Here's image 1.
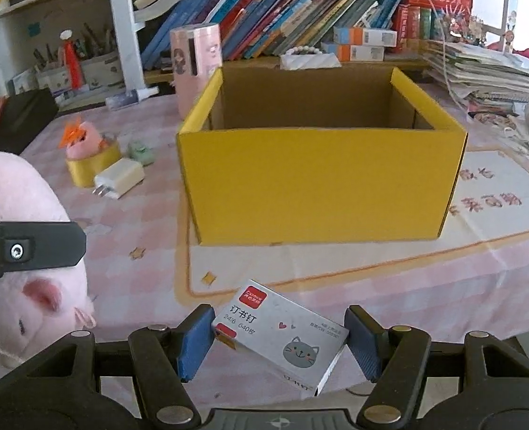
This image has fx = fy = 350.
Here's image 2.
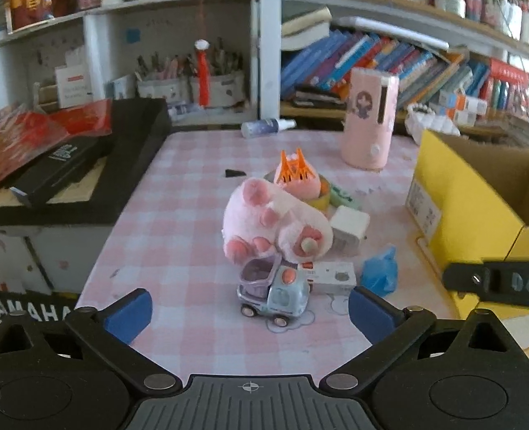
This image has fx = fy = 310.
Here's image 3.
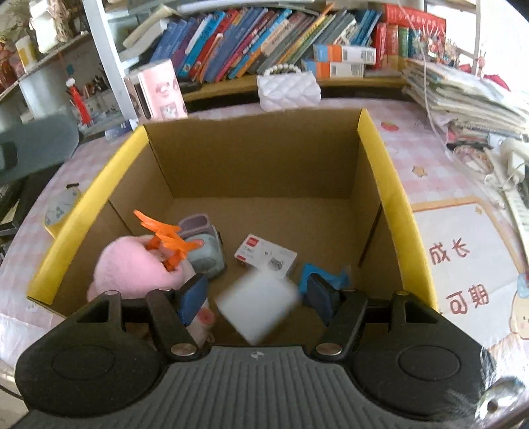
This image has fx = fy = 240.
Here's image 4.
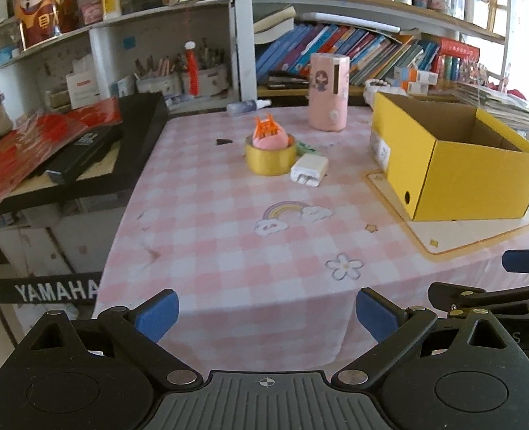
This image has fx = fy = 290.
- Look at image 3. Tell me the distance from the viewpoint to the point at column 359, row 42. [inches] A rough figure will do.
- The depth is 18in.
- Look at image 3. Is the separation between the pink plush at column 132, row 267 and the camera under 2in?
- No
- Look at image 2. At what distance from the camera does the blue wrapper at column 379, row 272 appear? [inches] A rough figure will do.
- Close to 11in.
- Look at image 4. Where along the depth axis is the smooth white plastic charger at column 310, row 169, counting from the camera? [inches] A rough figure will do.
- It's about 16in away.
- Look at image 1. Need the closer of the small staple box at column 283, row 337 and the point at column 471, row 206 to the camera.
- The small staple box at column 283, row 337, it seems.
